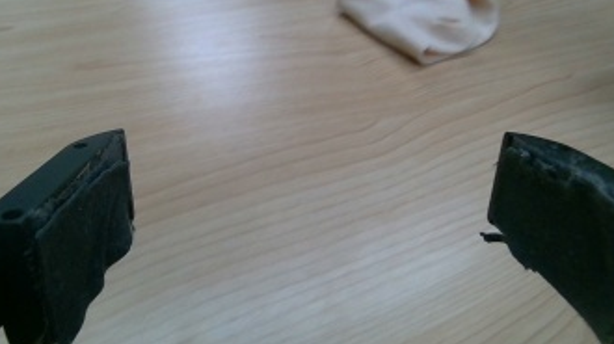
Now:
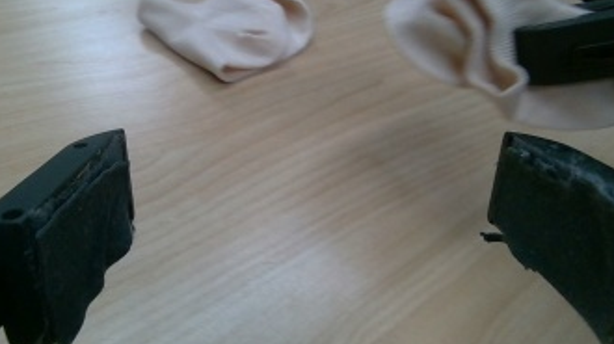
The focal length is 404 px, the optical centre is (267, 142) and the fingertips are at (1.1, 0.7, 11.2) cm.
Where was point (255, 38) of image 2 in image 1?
[450, 25]
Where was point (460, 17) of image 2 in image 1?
out of view
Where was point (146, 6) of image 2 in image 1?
out of view
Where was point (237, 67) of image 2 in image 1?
[434, 52]
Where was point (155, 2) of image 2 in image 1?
out of view
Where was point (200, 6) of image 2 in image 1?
out of view
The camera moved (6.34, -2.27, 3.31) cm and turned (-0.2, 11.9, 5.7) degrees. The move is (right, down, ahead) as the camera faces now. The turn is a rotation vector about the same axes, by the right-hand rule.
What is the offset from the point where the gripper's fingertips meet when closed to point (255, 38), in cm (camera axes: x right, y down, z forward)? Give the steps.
Same point in image 1: (450, 25)
Lens distortion: small
With the camera's turn undone = (450, 25) rotated by (0.2, -11.9, -5.7) degrees = (345, 19)
Disparity in x = 345 − 255 = 90 px
Pixels from centre = 345 − 267 = 78 px
Depth = (focal length × move right − pixels from centre × move ahead) / disparity = (404 × 6.34 − 78 × 3.31) / 90 = (2561.36 − 258.18) / 90 = 2303.18 / 90 = 25.6 cm
Right of the camera = (x − centre x) × depth / focal length = (255 − 267) × 25.6 / 404 = -0.8 cm
Down from the camera = (y − centre y) × depth / focal length = (38 − 142) × 25.6 / 404 = -6.6 cm
From the fingertips = (right, down, depth) − fingertips = (-0.8, -6.6, 25.6) − (1.1, 0.7, 11.2) = (-1.9, -7.3, 14.4) cm
Between the fingers? no
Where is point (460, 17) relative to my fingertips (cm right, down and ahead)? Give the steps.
Same point in image 1: out of view, so can't triangulate
Depth by eye ≈ 15.2 cm
Right of the camera = (x − centre x) × depth / focal length = (460 − 267) × 15.2 / 404 = 7.3 cm
Down from the camera = (y − centre y) × depth / focal length = (17 − 142) × 15.2 / 404 = -4.7 cm
From the fingertips = (right, down, depth) − fingertips = (7.3, -4.7, 15.2) − (1.1, 0.7, 11.2) = (6.2, -5.4, 4.0) cm
Between the fingers? no
